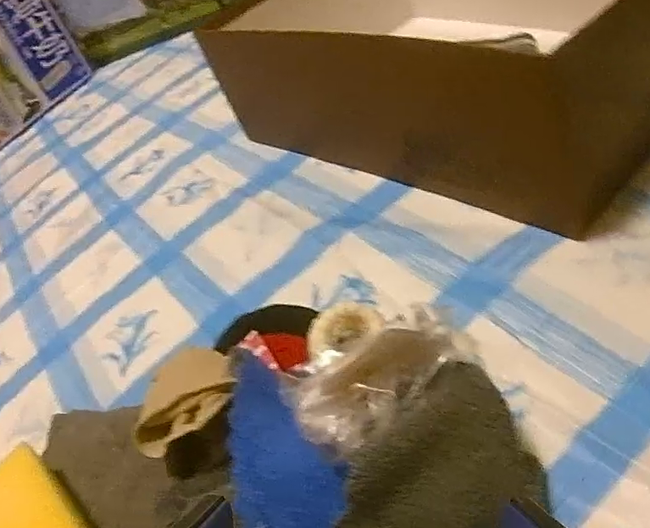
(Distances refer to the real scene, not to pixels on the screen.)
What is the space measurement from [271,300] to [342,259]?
51 mm

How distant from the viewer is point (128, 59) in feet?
3.245

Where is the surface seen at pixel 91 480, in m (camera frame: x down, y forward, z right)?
(0.120, 0.332, -0.136)

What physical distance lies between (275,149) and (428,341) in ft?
1.074

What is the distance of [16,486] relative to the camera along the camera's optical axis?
1.001ft

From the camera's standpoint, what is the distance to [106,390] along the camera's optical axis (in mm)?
400

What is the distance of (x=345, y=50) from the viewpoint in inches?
14.80

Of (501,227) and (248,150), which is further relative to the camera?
(248,150)

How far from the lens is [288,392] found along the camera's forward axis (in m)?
0.295

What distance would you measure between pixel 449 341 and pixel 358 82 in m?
0.199

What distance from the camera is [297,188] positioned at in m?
0.483

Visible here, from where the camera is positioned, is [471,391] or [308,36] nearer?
[471,391]

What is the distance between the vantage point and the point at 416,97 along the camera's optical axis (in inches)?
14.13

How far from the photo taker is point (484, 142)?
0.344 metres

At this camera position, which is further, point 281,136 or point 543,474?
point 281,136

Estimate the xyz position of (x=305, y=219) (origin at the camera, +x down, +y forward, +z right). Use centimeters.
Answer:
(-3.2, 44.9, -1.4)

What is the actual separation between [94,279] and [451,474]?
14.98 inches
